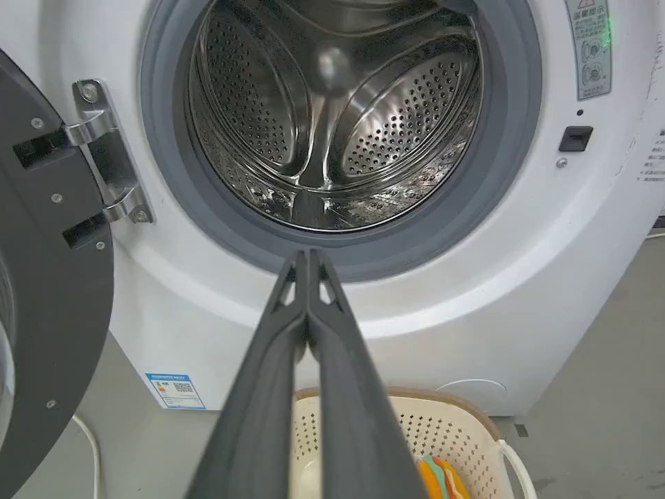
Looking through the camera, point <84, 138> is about 26 centimetres away.
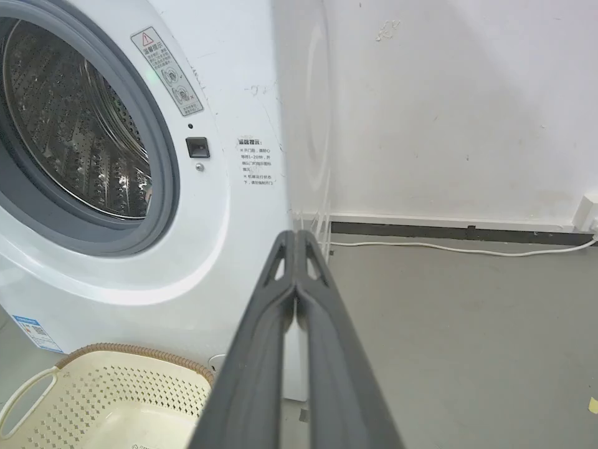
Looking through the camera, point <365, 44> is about 67 centimetres away.
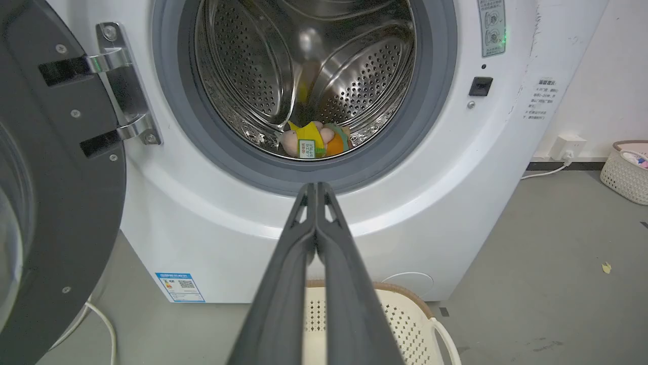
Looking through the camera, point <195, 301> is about 53 centimetres away.
